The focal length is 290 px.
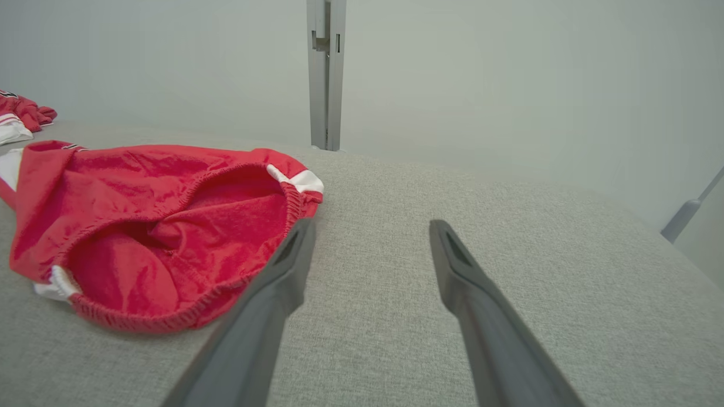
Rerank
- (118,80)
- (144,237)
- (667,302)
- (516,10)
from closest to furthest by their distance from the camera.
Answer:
1. (144,237)
2. (667,302)
3. (516,10)
4. (118,80)

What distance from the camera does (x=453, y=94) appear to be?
647 mm

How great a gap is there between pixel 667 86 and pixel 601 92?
0.447ft

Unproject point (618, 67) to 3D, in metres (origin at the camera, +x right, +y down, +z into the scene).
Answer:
(0.533, -0.282, 0.578)

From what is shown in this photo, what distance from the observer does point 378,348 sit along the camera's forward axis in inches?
7.32

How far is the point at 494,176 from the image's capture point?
1.352ft

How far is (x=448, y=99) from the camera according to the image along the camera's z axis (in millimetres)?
655

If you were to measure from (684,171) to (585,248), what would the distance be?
69.1 centimetres

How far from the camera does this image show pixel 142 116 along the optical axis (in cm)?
75.9

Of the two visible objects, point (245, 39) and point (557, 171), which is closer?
point (245, 39)

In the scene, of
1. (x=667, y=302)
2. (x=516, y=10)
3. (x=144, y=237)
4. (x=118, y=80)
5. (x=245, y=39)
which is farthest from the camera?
(x=118, y=80)

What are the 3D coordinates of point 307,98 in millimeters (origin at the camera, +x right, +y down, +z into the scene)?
(-129, -252, 689)

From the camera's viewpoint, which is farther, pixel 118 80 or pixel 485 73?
pixel 118 80

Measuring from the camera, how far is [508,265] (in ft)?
0.846

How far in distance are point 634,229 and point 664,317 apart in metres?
0.156

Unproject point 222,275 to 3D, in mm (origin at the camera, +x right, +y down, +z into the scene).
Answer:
(-100, 52, 207)

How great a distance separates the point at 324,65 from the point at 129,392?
648 millimetres

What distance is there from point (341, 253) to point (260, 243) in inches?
2.67

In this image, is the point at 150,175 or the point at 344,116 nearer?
the point at 150,175

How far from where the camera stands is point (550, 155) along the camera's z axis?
69.5 cm

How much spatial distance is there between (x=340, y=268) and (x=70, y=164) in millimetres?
262

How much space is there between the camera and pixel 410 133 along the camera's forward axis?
70.8 centimetres

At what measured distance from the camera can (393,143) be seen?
28.62 inches
